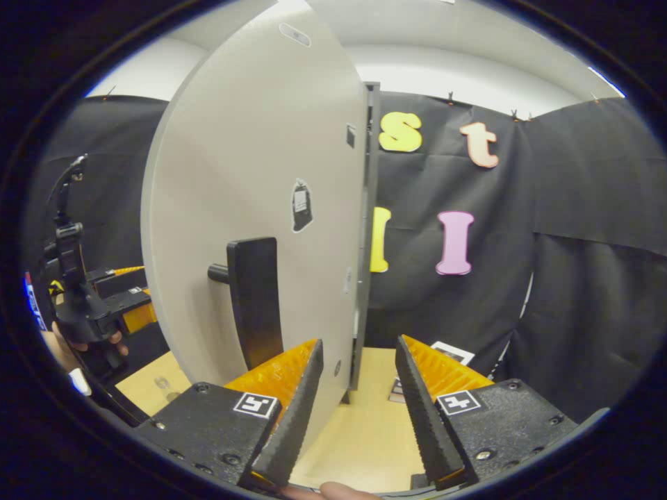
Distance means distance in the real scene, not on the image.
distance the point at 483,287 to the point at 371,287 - 52.7 centimeters
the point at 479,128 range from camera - 79.7 centimeters
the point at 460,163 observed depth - 84.6 centimeters
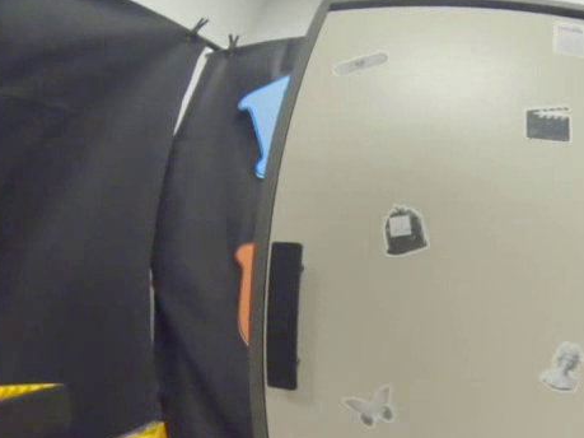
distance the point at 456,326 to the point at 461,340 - 1.3 centimeters
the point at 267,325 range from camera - 32.6 centimeters
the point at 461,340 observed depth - 26.7 centimeters
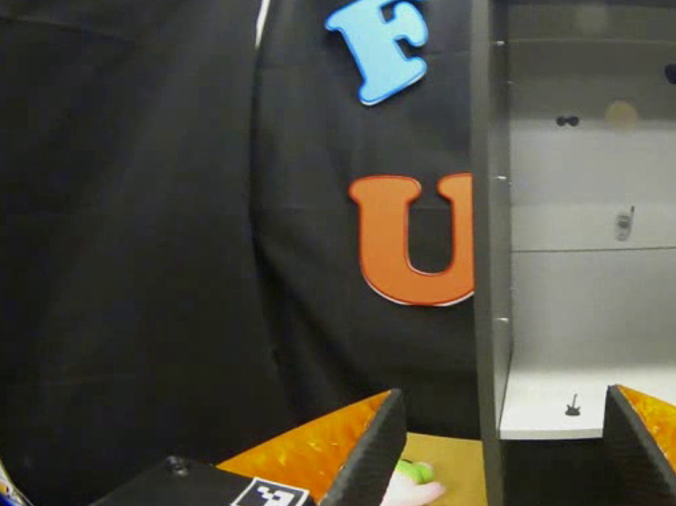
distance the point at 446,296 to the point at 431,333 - 9.3 centimeters
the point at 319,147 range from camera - 91.4 centimeters
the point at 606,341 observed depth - 51.6 centimeters
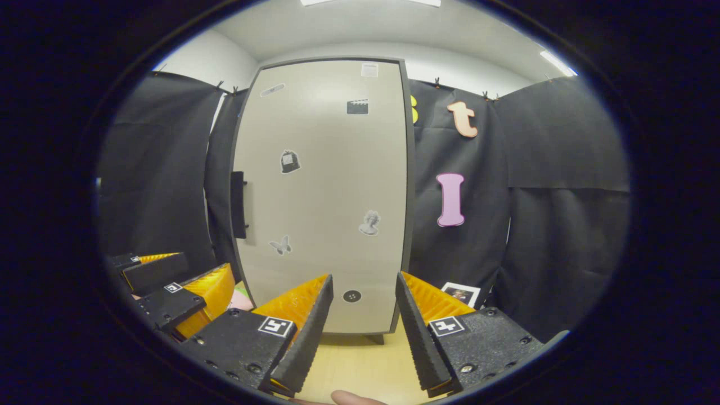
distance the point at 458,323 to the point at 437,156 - 98.0 centimeters
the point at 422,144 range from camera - 88.8 centimeters
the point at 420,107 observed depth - 89.4 centimeters
